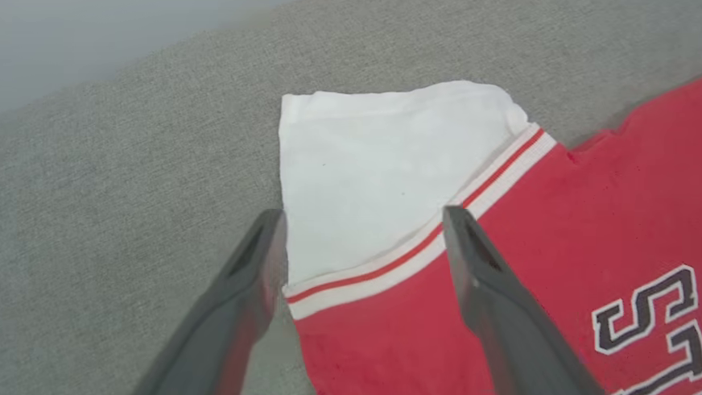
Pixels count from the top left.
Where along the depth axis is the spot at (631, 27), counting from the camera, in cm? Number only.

26.1

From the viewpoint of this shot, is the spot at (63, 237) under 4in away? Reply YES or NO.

NO

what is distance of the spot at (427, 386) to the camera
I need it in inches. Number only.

8.0

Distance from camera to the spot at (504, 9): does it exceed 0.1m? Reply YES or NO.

YES

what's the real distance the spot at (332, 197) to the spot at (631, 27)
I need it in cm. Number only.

25.1

